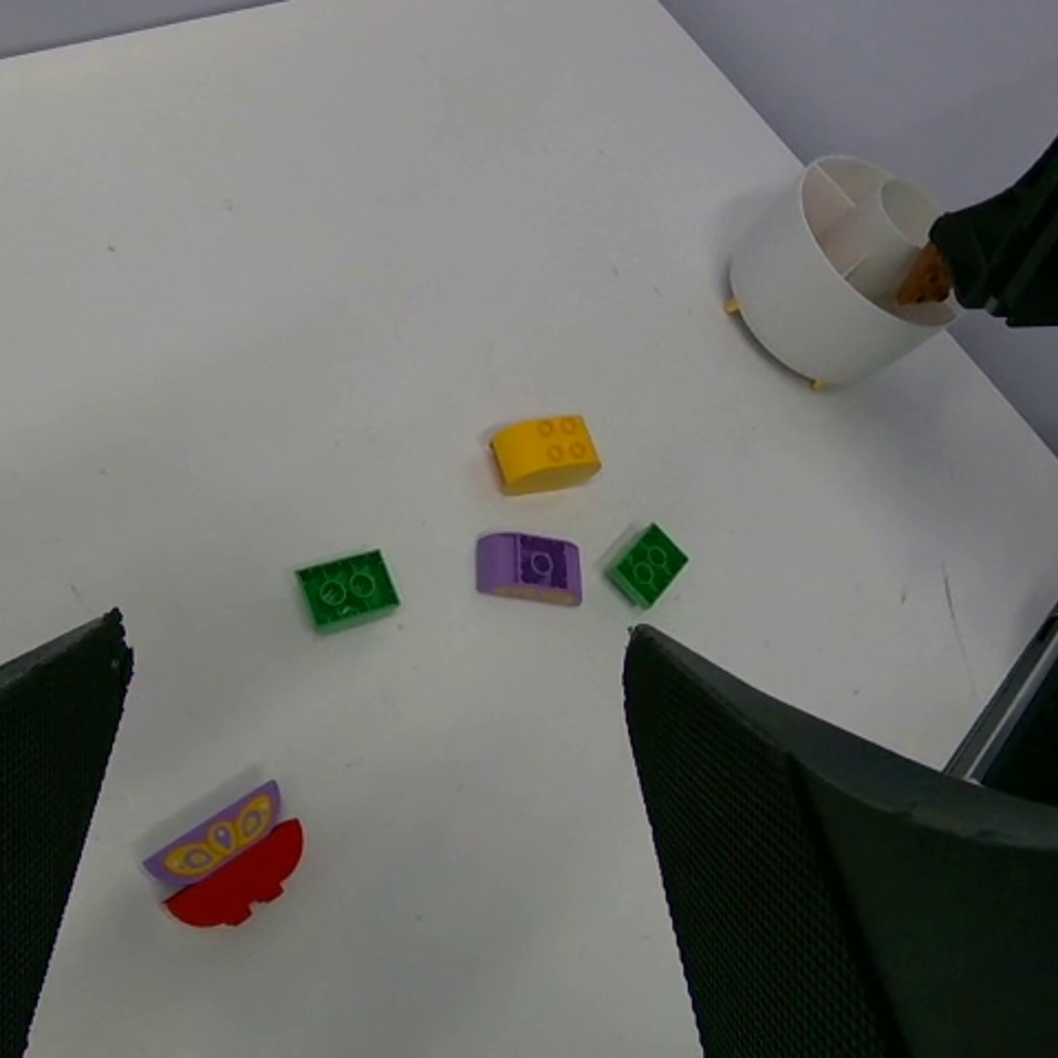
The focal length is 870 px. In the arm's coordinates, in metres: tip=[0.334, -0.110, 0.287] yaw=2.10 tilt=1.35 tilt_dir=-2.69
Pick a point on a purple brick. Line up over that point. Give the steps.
Purple brick: pixel (519, 567)
Where the gripper would land: (201, 818)
Gap right in the image ≈ 0.157 m
Gap up in the image ≈ 0.141 m
Image right, in the arm's axes = (cos(yaw), sin(yaw)) = (cos(2.10), sin(2.10)) = (-0.505, 0.863)
Image up, in the arm's axes = (-sin(yaw), cos(yaw)) = (-0.863, -0.505)
Move = gap right · image right + gap up · image up = 0.157 · (-0.505, 0.863) + 0.141 · (-0.863, -0.505) = (-0.201, 0.064) m
New position = tip + move = (0.334, -0.110) + (-0.201, 0.064) = (0.133, -0.046) m
Length of the move = √((-0.201)² + 0.064²) = 0.211 m
Lined up before the move (within 0.02 m)? 0.211 ≥ 0.02, so no
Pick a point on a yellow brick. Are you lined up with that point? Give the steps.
Yellow brick: pixel (543, 452)
Where the gripper would land: (201, 818)
Gap right in the image ≈ 0.167 m
Gap up in the image ≈ 0.207 m
Image right, in the arm's axes = (cos(yaw), sin(yaw)) = (cos(2.10), sin(2.10)) = (-0.505, 0.863)
Image up, in the arm's axes = (-sin(yaw), cos(yaw)) = (-0.863, -0.505)
Move = gap right · image right + gap up · image up = 0.167 · (-0.505, 0.863) + 0.207 · (-0.863, -0.505) = (-0.263, 0.040) m
New position = tip + move = (0.334, -0.110) + (-0.263, 0.040) = (0.071, -0.070) m
Length of the move = √((-0.263)² + 0.040²) = 0.266 m
Lined up (within 0.02 m)? 0.266 ≥ 0.02, so no
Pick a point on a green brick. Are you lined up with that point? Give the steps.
Green brick: pixel (351, 594)
Where the gripper would land: (201, 818)
Gap right in the image ≈ 0.063 m
Gap up in the image ≈ 0.112 m
Image right, in the arm's axes = (cos(yaw), sin(yaw)) = (cos(2.10), sin(2.10)) = (-0.505, 0.863)
Image up, in the arm's axes = (-sin(yaw), cos(yaw)) = (-0.863, -0.505)
Move = gap right · image right + gap up · image up = 0.063 · (-0.505, 0.863) + 0.112 · (-0.863, -0.505) = (-0.128, -0.002) m
New position = tip + move = (0.334, -0.110) + (-0.128, -0.002) = (0.206, -0.112) m
Length of the move = √((-0.128)² + (-0.002)²) = 0.128 m
Lined up (within 0.02 m)? 0.128 ≥ 0.02, so no
